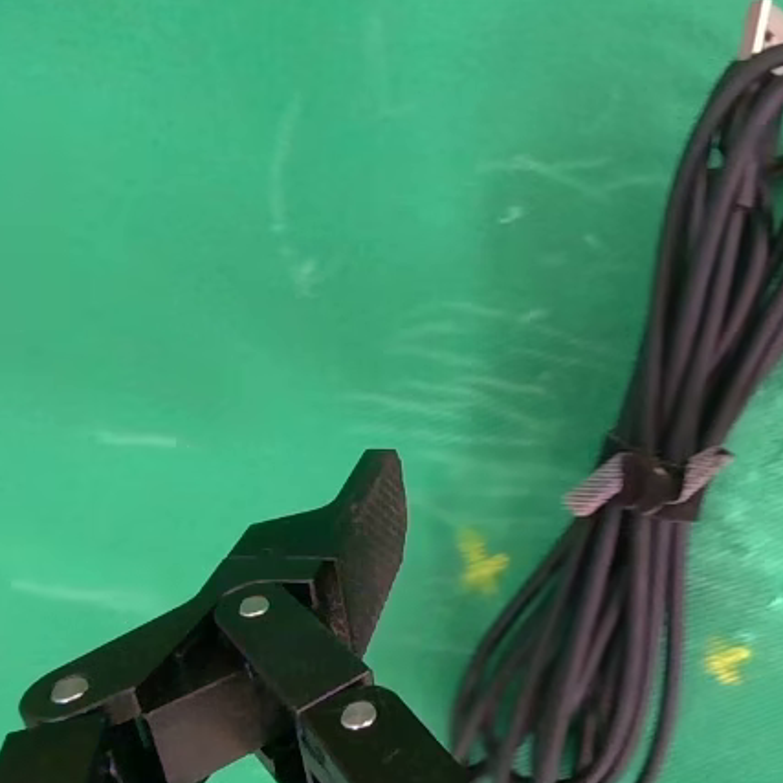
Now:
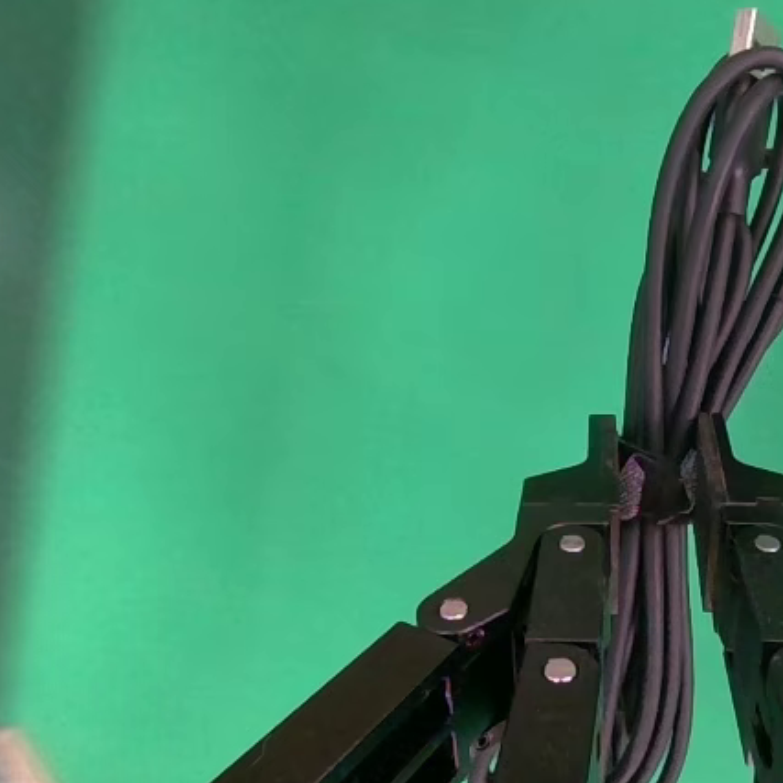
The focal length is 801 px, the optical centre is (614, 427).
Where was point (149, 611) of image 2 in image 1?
out of view
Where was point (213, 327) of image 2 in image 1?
out of view
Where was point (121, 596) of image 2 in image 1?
out of view
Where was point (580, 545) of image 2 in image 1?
on the gripper
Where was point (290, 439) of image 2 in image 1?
out of view
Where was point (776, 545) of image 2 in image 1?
on the gripper
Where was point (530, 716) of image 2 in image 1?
on the gripper
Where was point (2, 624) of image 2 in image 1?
out of view
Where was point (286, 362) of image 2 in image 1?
out of view
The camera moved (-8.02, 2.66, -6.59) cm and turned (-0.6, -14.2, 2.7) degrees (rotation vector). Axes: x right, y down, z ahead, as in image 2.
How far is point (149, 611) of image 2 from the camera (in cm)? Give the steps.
Match in image 1: out of view, so can't triangulate
Depth ≈ 35.0 cm
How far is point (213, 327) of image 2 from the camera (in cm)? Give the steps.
Match in image 1: out of view, so can't triangulate
Depth ≈ 31.4 cm
